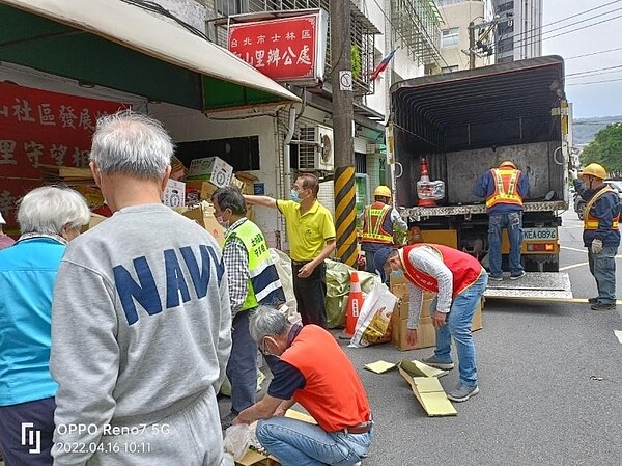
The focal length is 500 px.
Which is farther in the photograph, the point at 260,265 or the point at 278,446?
the point at 260,265

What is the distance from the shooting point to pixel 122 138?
1.39 metres

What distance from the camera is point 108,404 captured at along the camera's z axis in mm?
1237

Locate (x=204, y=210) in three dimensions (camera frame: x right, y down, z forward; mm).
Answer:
(-912, -196, 4320)

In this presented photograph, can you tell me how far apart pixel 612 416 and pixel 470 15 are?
32162 millimetres

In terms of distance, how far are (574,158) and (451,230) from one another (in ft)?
12.6

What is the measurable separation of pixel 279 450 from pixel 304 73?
4.47 metres

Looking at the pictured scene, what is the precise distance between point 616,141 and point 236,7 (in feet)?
175

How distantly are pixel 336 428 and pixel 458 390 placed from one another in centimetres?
164

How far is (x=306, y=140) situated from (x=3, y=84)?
4287 mm

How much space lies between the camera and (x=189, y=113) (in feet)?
22.7

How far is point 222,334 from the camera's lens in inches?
65.1

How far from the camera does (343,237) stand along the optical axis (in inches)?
260

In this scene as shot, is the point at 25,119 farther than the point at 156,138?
Yes

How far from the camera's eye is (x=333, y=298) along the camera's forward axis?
570cm

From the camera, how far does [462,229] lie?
721 cm

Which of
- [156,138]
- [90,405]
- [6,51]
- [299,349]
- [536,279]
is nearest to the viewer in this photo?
[90,405]

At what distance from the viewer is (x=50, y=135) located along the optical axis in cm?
504

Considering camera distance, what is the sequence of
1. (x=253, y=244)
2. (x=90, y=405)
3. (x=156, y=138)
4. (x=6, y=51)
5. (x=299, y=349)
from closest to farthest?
(x=90, y=405)
(x=156, y=138)
(x=299, y=349)
(x=253, y=244)
(x=6, y=51)

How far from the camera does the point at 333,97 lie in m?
6.43

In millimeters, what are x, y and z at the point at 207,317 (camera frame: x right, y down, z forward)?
(-305, 248, 1490)

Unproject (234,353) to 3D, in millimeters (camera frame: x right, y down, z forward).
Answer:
(-504, 796, 3332)

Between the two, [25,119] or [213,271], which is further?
[25,119]
